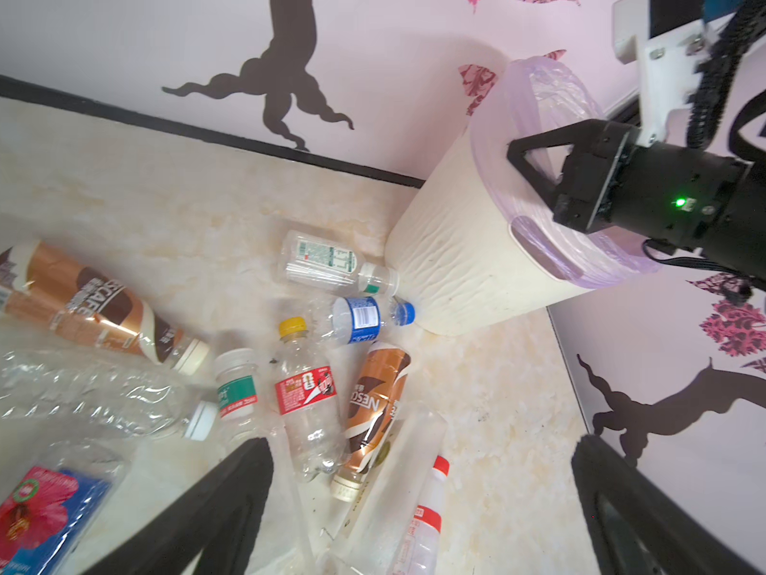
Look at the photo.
Is my hand nearer to the white-green label seen at column 314, row 252 or to the bottle seen at column 305, row 390?
1: the bottle
2: the white-green label
1
